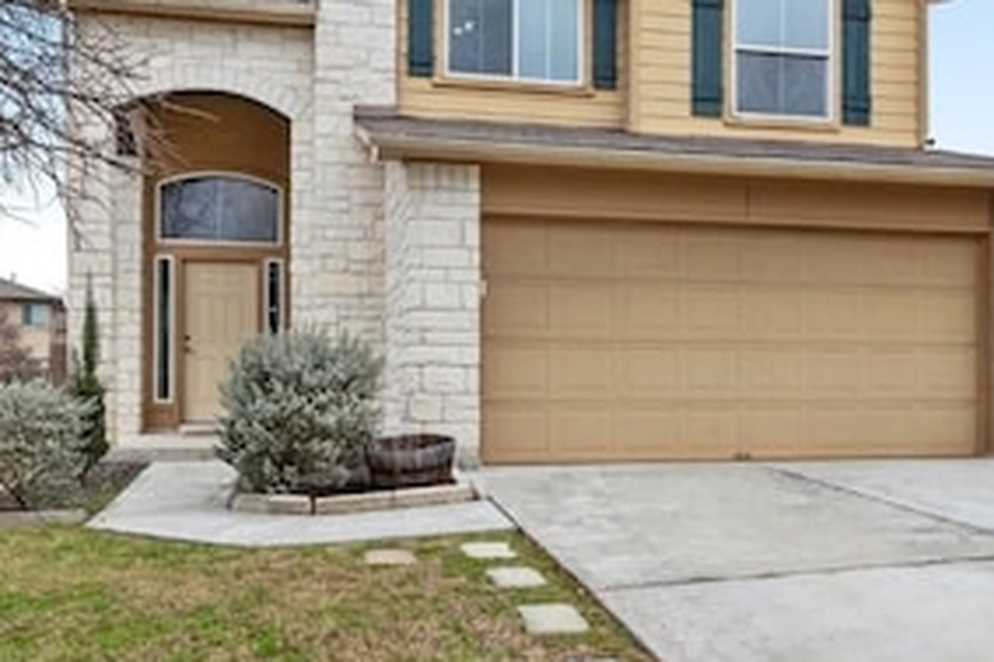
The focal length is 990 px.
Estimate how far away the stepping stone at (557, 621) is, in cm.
432.4
